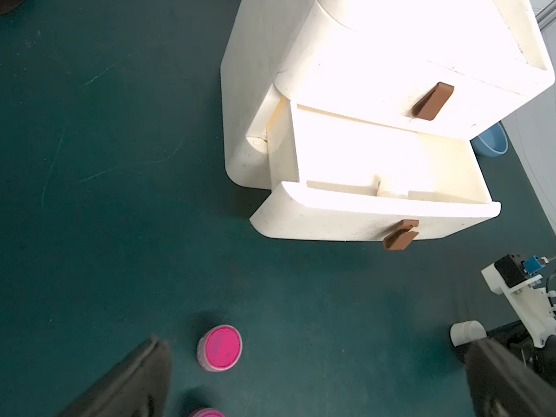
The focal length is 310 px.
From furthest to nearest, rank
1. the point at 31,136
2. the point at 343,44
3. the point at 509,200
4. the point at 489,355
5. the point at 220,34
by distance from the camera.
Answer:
1. the point at 509,200
2. the point at 220,34
3. the point at 31,136
4. the point at 343,44
5. the point at 489,355

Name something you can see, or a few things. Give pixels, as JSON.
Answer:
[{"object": "white can", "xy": [467, 332]}]

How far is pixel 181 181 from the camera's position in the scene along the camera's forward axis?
35.5 centimetres

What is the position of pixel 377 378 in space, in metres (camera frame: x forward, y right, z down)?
(0.356, 0.115, 0.179)

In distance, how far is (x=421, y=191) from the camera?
1.120ft

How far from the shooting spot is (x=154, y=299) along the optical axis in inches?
12.15

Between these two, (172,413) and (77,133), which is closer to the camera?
(172,413)

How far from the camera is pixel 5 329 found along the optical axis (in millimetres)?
269

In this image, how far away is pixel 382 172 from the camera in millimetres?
325

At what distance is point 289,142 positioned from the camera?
241mm

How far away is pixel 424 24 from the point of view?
0.194 metres

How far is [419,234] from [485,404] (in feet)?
0.827

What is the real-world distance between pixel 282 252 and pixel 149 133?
0.192 meters

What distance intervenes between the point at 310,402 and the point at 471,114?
313 mm

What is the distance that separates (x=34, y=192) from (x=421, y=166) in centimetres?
38.6

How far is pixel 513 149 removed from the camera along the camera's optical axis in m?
0.667

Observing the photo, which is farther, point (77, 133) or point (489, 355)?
point (77, 133)

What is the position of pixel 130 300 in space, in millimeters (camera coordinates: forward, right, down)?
(301, -126, 74)
